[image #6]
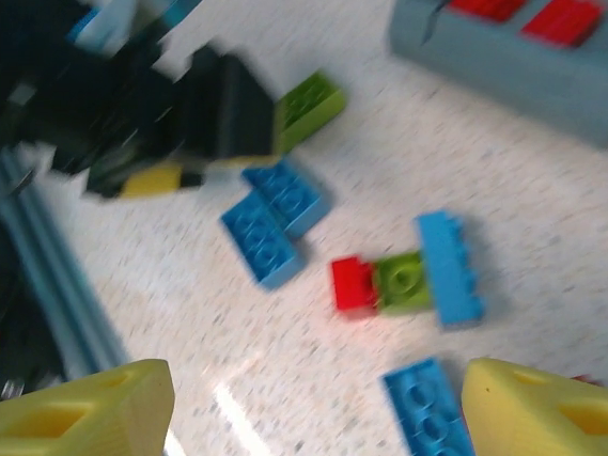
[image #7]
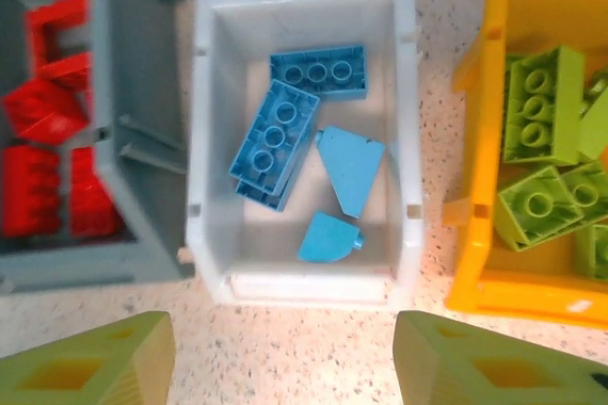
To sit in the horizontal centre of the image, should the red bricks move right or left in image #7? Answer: right
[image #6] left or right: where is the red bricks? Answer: right
